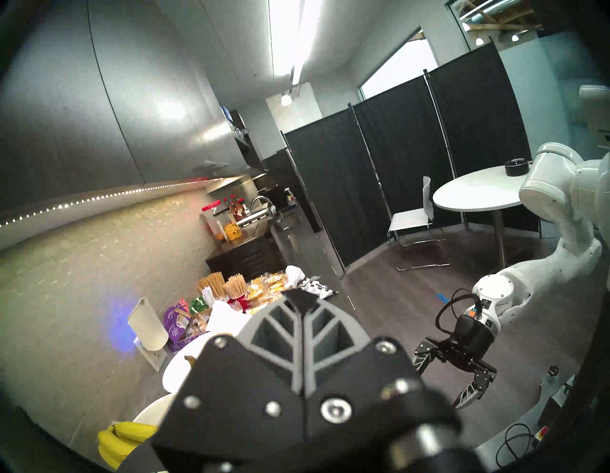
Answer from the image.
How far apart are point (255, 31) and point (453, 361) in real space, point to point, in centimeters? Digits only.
370.2

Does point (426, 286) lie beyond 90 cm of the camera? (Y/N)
Y

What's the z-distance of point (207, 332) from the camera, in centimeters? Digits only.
70.3

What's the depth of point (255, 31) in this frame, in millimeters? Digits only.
2562

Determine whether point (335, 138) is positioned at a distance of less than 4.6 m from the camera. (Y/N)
Y

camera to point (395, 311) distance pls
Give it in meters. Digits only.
2.015

